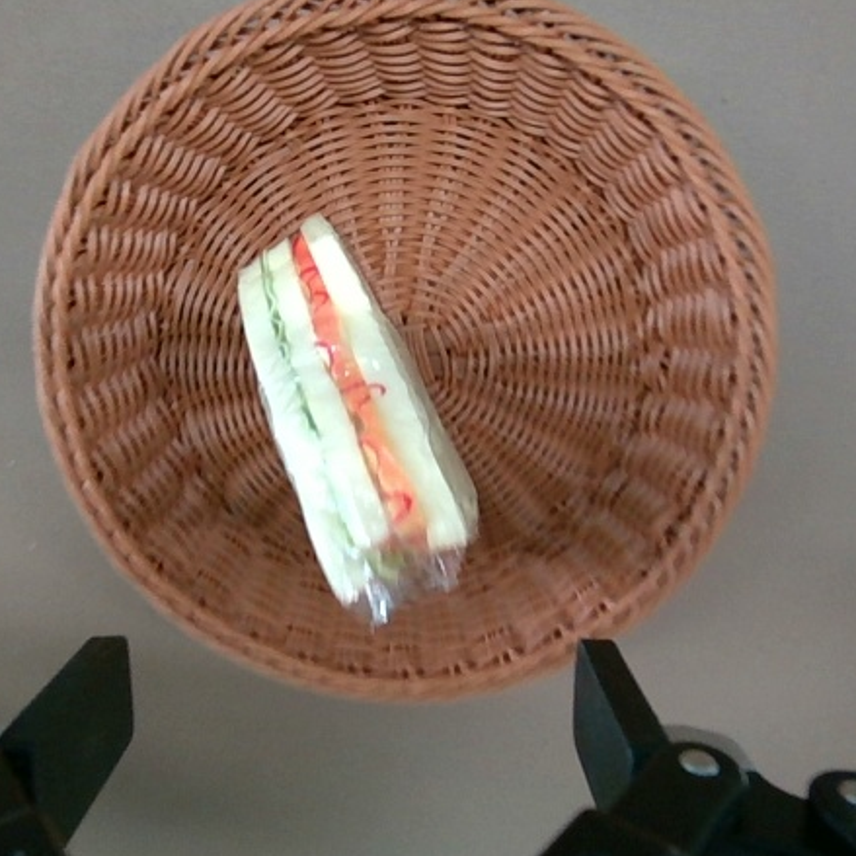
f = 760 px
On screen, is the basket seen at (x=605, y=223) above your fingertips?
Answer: Yes.
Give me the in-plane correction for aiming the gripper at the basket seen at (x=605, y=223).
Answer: Right by 0.096 metres; up by 0.104 metres.
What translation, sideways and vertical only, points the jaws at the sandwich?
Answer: Left by 0.008 metres; up by 0.032 metres.
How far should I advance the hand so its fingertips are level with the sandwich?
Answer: 0.107 metres.
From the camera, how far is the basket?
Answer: 0.330 metres.
